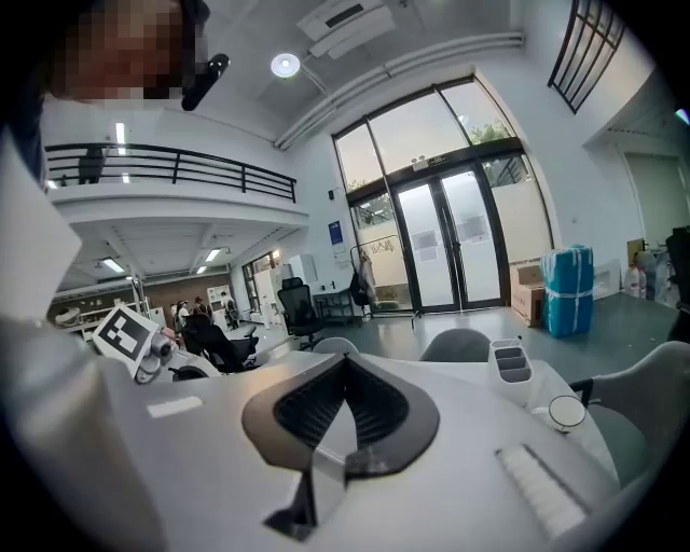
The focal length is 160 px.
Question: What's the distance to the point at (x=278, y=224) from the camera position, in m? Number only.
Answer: 3.05

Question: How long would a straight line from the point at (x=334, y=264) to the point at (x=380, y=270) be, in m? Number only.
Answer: 0.94

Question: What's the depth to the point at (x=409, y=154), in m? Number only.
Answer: 2.44

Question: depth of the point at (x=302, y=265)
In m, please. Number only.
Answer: 3.46

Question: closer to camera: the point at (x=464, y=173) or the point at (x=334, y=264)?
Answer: point at (x=464, y=173)

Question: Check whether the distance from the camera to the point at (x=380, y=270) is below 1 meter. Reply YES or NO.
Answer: NO

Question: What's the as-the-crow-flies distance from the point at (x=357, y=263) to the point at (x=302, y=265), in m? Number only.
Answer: 1.22

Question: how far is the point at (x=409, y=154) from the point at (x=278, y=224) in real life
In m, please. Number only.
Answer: 2.81

